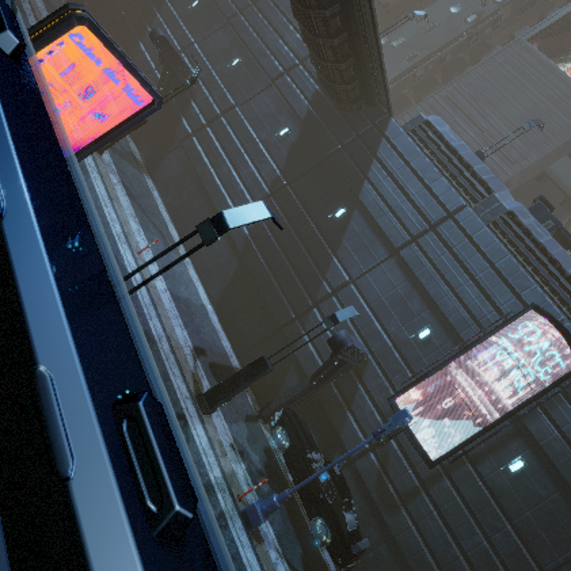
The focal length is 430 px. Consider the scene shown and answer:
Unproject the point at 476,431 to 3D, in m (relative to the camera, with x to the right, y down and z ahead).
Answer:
(6.79, 5.11, 14.99)

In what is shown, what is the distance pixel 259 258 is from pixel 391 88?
78.2 feet

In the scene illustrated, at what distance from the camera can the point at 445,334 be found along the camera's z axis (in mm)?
16749

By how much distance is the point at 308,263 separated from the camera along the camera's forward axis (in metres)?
19.3

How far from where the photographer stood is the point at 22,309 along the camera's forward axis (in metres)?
1.69

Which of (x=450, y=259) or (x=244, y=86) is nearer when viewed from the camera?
(x=450, y=259)

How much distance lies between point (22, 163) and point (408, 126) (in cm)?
2049

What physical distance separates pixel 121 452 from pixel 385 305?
55.7ft

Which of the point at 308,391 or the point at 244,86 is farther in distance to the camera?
the point at 244,86

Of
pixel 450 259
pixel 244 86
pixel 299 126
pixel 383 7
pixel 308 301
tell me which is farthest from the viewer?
pixel 383 7

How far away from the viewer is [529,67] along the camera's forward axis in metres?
29.6

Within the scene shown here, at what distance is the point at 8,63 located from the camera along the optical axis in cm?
260

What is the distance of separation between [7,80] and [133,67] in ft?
22.6

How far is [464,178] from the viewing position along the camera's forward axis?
60.9 ft

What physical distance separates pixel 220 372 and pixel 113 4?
2657cm

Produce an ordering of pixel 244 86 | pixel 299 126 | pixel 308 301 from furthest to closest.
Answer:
pixel 244 86 > pixel 299 126 > pixel 308 301

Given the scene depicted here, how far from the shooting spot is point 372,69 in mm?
18886

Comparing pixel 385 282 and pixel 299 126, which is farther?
pixel 299 126

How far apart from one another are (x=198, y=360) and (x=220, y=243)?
7.14 meters

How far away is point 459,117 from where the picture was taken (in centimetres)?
3049

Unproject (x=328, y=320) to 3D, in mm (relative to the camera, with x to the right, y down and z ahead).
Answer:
(1431, 1050, 13569)

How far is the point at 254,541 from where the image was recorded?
12.4 meters

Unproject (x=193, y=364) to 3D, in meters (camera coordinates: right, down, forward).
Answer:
(-3.00, 2.59, 15.46)
